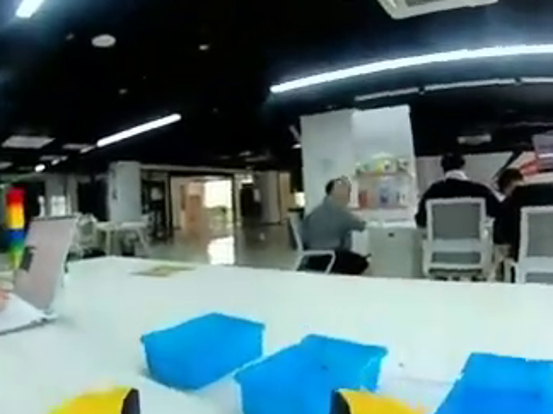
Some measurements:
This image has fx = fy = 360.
Depth reading at the spot at (345, 336)?
A) 374 mm B) 227 mm C) 1017 mm D) 617 mm
D
How far into the scene is the spot at (378, 300), counting from the camera?
A) 839 mm B) 1565 mm
A
How much distance separates the camera from the spot at (320, 45)?
A) 3415 mm B) 6835 mm
A
From the camera, how far is the spot at (212, 363)?
A) 212 mm B) 47 mm C) 100 mm D) 453 mm
D
Give me the depth of the spot at (110, 411).
A) 360 mm B) 79 mm C) 37 mm D) 169 mm
B
Give the depth of the spot at (354, 50) relative to the camera.
A) 3507 mm B) 6253 mm C) 1967 mm D) 1103 mm
A
